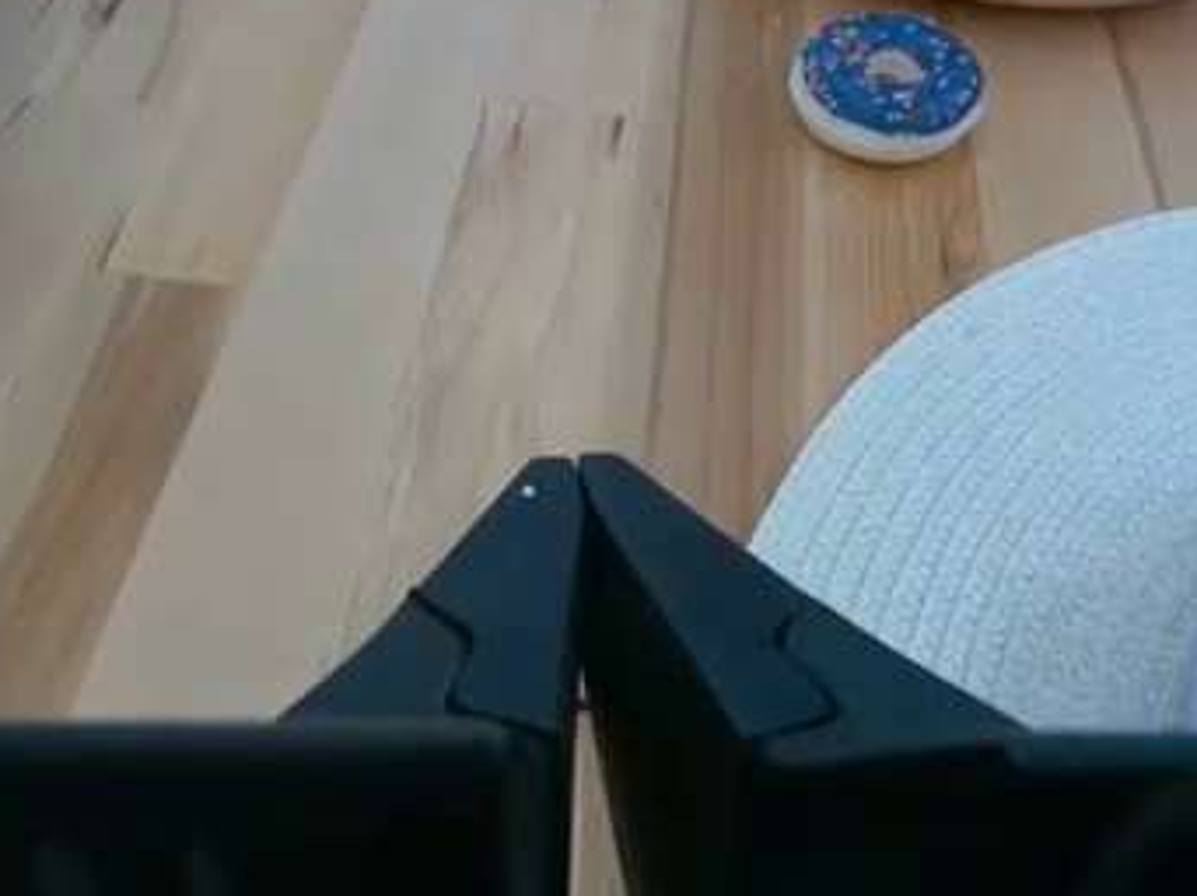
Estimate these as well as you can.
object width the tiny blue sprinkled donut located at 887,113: 48 millimetres
